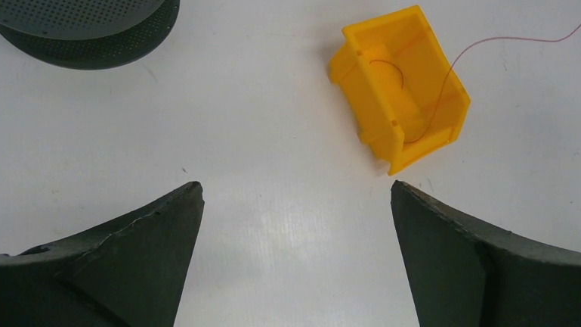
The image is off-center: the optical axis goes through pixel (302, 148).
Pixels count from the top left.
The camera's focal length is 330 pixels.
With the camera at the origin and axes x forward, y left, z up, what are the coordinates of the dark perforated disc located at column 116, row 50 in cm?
36.6, 20.9, 11.0
